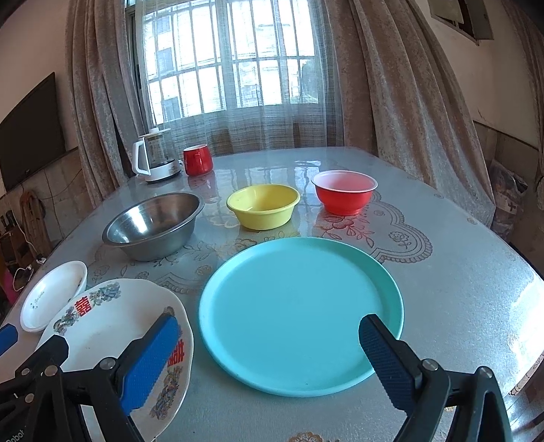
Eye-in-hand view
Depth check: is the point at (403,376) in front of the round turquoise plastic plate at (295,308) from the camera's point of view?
yes
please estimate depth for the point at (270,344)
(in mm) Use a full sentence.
The distance between the lens and the point at (270,344) is 179 millimetres.
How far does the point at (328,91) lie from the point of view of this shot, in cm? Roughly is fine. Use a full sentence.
The point at (328,91) lies at roughly 104 centimetres from the camera.
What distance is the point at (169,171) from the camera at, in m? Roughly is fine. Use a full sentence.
From where the picture was taken, the point at (169,171) is about 0.69 metres away.
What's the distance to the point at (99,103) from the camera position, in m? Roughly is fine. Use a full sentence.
Measured from the camera, the point at (99,103) is 0.79 metres away.
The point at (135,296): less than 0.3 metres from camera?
yes
